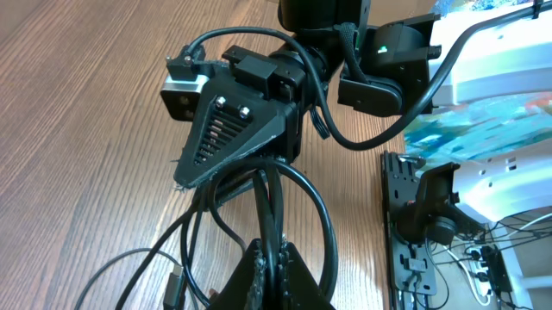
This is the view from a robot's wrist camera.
Estimate the camera's range to point x=532, y=71. Roughly is fine. Tell me briefly. Approximately 0.20 m.
What's the distance from my viewpoint to point x=71, y=263? Roughly is fine. Tell me briefly. Looks like 0.37 m.
What distance is point x=45, y=156 from the camera at? Roughly is fine. Tell me briefly. That's 0.43 m.
Is point x=172, y=158 more in the foreground than point x=463, y=265? True or false? true
Compute the depth of point x=222, y=117 in camera coordinates. Roughly is fine. Tell me briefly. Roughly 0.20 m.
Point x=478, y=123 is how far from the camera? Roughly is fine. Tell me briefly. Roughly 1.08 m from the viewpoint.
